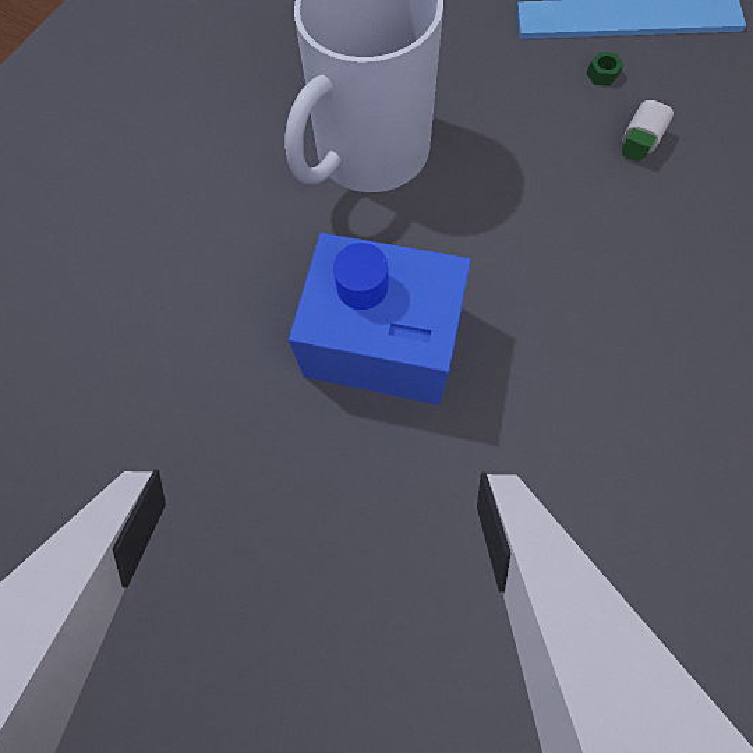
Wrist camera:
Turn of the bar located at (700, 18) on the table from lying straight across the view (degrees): 1°
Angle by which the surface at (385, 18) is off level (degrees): 90°
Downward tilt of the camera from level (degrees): 70°
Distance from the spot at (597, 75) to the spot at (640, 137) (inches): 2.6 inches
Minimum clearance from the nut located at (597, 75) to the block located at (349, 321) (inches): 7.8 inches
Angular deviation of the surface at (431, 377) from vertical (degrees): 0°
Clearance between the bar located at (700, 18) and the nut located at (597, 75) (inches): 1.0 inches
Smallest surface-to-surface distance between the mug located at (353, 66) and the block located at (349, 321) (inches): 1.9 inches
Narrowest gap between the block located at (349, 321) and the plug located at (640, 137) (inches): 6.1 inches
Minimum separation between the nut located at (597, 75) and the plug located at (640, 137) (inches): 1.3 inches
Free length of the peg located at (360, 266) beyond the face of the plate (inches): 0.8 inches
